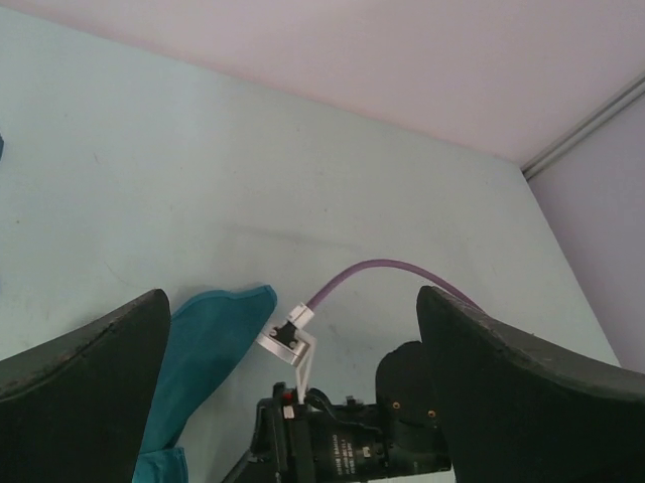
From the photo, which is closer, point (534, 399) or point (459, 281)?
point (534, 399)

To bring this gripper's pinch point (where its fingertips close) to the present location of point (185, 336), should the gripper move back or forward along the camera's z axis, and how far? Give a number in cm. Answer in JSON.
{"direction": "forward", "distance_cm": 27.4}

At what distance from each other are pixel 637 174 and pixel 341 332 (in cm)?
72.5

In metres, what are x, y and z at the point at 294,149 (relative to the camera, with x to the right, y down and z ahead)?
(-0.045, -0.146, 0.686)

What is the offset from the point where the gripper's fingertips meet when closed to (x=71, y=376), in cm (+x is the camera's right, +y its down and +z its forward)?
(-3.8, 0.8, -6.7)

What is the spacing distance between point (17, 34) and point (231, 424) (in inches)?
22.26

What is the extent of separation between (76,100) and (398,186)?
51.1cm

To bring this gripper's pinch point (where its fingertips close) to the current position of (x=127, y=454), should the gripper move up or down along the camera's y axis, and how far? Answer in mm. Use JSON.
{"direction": "down", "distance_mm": 38}

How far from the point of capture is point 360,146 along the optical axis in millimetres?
776

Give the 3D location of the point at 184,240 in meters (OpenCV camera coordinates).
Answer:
(-0.164, -0.001, 0.503)

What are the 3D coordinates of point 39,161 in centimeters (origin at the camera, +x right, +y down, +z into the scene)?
(-31.9, -9.0, 46.6)

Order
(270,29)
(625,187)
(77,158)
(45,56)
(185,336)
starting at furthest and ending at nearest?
(625,187) → (270,29) → (45,56) → (77,158) → (185,336)

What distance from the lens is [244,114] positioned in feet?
2.207

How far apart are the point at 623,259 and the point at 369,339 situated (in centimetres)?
62.7

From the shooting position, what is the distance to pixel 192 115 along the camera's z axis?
62.0 cm

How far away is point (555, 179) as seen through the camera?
1.030 m

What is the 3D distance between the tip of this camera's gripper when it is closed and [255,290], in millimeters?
364

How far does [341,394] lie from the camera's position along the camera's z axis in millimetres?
499

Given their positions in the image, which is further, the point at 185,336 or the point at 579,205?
the point at 579,205

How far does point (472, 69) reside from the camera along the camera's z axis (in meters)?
0.798

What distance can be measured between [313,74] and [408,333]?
0.461 m

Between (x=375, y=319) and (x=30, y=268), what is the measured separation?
0.405m

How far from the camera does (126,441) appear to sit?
0.358ft

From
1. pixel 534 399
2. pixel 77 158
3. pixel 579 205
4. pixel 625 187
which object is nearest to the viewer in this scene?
pixel 534 399

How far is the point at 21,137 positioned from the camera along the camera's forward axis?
47.1cm

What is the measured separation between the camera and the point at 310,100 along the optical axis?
783 millimetres

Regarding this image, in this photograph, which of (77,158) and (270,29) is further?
(270,29)
